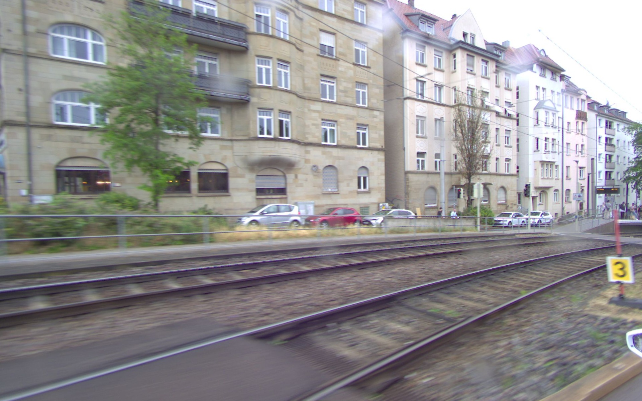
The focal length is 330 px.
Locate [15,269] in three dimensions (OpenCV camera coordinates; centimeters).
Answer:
(-591, 123, 632)

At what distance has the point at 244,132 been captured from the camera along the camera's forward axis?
22.0 meters

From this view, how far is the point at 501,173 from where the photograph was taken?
3916cm

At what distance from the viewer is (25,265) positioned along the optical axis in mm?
6753

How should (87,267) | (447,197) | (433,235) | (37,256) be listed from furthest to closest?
(447,197) > (433,235) > (37,256) > (87,267)

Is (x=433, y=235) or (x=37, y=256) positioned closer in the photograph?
(x=37, y=256)

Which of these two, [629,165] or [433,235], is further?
[629,165]

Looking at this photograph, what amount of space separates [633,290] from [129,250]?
11898mm

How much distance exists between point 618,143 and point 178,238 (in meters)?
77.4

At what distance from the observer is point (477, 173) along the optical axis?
35.2 m

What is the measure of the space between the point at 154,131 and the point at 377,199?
18.6 meters

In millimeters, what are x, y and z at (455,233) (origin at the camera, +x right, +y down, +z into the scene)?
(7219, 1582, 17993)

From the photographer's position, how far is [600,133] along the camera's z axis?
55613 millimetres

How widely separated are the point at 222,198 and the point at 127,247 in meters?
12.3

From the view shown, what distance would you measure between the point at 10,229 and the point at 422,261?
10.9 metres

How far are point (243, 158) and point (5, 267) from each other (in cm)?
1626

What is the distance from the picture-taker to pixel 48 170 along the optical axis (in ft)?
55.4

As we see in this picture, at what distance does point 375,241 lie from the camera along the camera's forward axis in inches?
501

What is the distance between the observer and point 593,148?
54.0 meters

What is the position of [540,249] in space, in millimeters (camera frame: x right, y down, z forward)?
(9043, 1881, 13736)

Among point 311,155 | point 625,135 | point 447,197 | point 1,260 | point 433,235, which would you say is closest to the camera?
point 1,260

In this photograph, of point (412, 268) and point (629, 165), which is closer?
point (412, 268)

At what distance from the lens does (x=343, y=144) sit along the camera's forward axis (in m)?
27.0
